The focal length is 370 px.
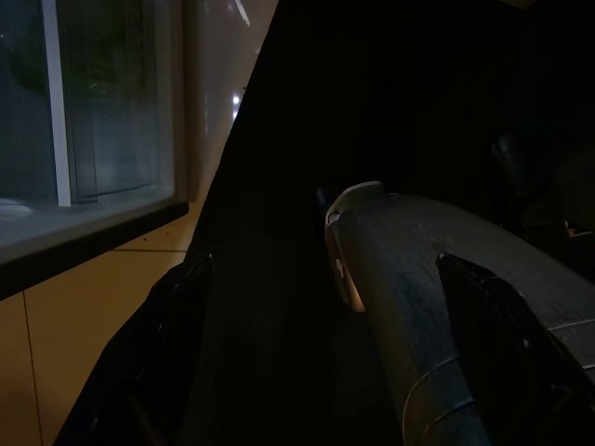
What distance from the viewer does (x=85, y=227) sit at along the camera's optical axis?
32.7 centimetres

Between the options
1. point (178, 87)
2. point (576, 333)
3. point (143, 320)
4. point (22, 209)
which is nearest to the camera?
point (143, 320)

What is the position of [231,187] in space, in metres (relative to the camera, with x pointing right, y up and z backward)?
(-0.101, 0.059, -0.594)

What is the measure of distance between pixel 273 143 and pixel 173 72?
0.173 metres

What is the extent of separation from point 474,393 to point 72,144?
361mm

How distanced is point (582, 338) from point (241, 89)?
1.793 feet

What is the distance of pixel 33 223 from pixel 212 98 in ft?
1.141

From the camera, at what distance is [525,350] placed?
7.1cm

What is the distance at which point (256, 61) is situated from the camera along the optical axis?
1.815 feet

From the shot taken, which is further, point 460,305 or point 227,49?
point 227,49

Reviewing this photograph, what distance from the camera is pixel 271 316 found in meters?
0.647

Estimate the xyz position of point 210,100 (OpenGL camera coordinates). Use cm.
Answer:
(-13.0, 19.0, -57.2)

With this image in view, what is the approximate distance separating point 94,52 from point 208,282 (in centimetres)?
38.7

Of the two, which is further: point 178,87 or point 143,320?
point 178,87

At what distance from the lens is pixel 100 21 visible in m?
0.394

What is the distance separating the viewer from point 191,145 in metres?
0.585

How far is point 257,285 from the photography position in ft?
2.086

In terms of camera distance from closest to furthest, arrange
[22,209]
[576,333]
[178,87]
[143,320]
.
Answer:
[143,320]
[576,333]
[22,209]
[178,87]

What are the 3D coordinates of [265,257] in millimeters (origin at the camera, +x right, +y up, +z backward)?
(-50, -55, -625)

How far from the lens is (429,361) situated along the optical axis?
0.372 ft

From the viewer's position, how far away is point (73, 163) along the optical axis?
0.335 metres

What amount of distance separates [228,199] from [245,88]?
0.566 feet

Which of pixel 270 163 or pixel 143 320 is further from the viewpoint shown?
pixel 270 163
